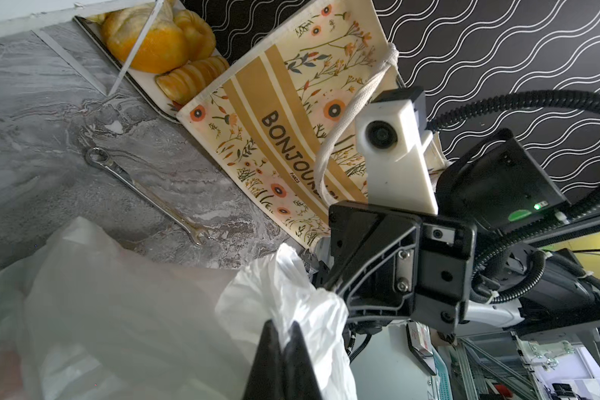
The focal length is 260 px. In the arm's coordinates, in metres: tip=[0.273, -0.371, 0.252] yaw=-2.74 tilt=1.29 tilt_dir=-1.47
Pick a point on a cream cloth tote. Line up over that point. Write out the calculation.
Cream cloth tote: pixel (281, 105)
Going straight down, the gripper lands at: (283, 338)
Gap right in the image: about 0.070 m
Gap up in the image: about 0.292 m
Image right, in the arm's axes = (cos(yaw), sin(yaw)) = (cos(-2.74), sin(-2.74)) = (-0.920, -0.391)
Image up, in the arm's axes = (-sin(yaw), cos(yaw)) = (0.391, -0.920)
Move = gap right * image right + gap up * image up = 0.070 * (-0.920, -0.391) + 0.292 * (0.391, -0.920) = (0.050, -0.296) m
Goal = tip + move = (0.273, -0.371) + (0.050, -0.296) = (0.323, -0.667) m
Distance to move = sqrt(0.050^2 + (-0.296)^2) = 0.300 m
Lined up already (within 0.02 m)? 0.300 >= 0.02, so no
